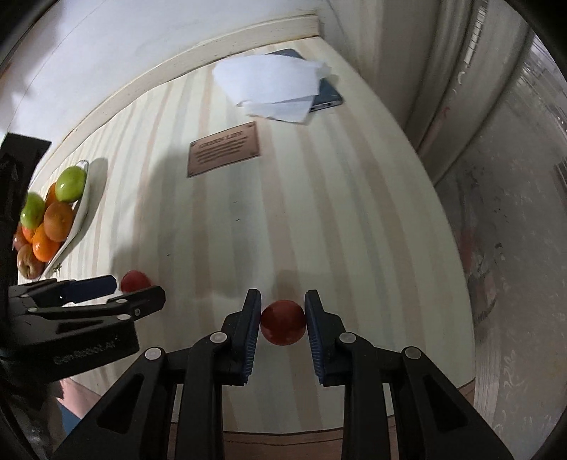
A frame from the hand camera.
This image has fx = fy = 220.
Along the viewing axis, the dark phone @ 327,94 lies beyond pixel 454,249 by 4.6 cm.
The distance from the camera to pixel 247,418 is 11.6 cm.
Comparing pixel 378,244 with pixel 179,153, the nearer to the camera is pixel 378,244.
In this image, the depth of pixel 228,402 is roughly 12.1 cm.
